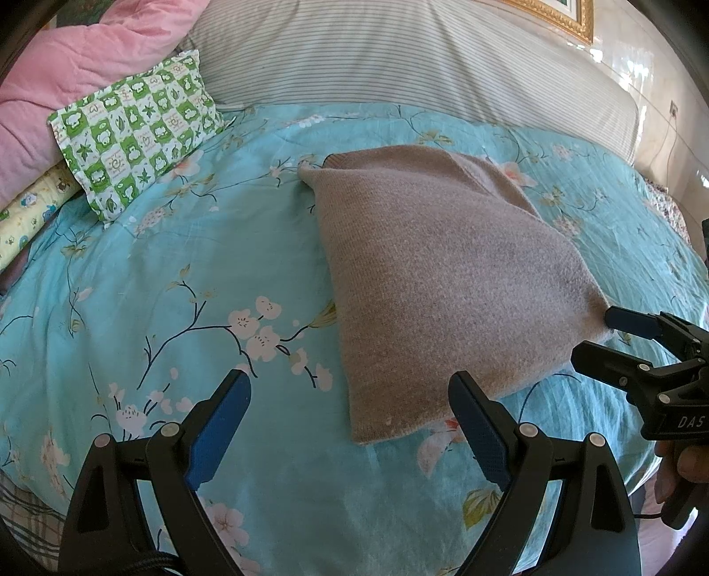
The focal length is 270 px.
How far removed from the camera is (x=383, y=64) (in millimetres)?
408

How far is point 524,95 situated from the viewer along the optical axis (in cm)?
42.4

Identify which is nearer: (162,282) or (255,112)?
(162,282)

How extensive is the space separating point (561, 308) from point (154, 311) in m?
0.339

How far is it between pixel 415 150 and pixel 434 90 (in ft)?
1.125

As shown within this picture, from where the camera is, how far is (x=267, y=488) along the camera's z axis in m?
0.129

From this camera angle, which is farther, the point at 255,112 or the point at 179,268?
the point at 255,112

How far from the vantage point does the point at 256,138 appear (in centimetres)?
40.5

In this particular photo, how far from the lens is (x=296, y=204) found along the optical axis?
0.975 feet

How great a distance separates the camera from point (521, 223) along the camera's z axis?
0.199 meters

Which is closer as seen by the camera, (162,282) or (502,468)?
(502,468)

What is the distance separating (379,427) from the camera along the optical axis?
0.437 ft

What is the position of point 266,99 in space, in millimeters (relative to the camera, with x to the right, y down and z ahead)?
(-177, -423, 454)

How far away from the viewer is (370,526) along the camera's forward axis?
0.118 meters

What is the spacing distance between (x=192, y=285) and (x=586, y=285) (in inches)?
13.97

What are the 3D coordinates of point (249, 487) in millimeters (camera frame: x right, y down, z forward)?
(-60, 114, 128)

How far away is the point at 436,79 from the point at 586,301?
1.750 ft
